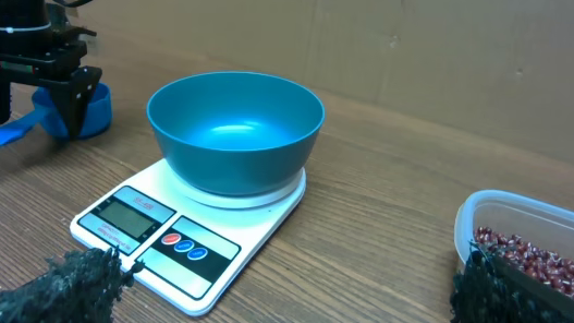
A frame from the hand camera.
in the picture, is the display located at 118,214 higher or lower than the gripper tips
higher
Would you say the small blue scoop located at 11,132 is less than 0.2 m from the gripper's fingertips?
no
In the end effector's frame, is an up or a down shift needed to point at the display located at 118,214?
down
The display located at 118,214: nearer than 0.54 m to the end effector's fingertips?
yes
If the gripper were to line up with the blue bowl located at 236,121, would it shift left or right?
left
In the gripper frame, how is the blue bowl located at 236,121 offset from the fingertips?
0.069 m left, 0.086 m down and 0.318 m forward
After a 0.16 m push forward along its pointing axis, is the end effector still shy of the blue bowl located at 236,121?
yes
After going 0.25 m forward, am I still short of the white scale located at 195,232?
no
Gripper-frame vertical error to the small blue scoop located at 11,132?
0.073 m down
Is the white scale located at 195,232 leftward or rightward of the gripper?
left
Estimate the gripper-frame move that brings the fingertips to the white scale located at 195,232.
0.085 m left, 0.130 m down and 0.171 m forward
